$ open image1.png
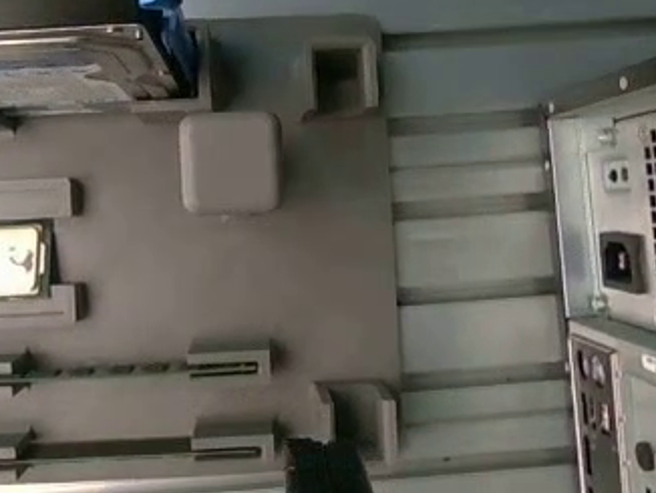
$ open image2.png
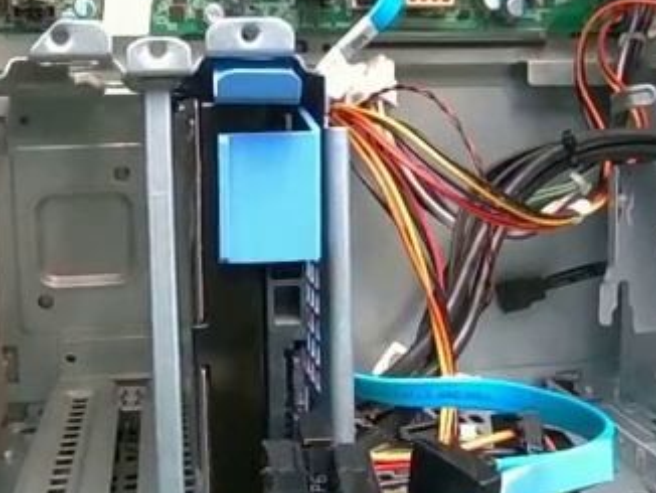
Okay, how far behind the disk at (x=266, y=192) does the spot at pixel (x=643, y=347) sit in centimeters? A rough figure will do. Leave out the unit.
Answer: 17
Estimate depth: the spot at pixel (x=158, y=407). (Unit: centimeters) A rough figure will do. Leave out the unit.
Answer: 17
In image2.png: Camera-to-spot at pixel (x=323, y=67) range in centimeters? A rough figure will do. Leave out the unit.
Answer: 25
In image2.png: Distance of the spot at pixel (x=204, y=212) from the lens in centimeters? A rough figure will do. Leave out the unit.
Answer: 16
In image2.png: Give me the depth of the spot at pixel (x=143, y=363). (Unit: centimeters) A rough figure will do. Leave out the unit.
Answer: 31
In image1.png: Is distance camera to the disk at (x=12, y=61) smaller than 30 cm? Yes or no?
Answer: yes
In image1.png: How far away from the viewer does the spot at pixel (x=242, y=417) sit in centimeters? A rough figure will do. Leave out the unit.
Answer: 37
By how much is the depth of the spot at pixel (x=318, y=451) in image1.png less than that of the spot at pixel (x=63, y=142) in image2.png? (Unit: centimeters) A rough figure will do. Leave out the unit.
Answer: 14
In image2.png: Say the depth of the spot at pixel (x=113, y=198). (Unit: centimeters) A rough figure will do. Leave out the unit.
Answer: 30
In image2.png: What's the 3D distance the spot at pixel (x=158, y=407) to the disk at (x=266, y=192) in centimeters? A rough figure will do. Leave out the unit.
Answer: 5
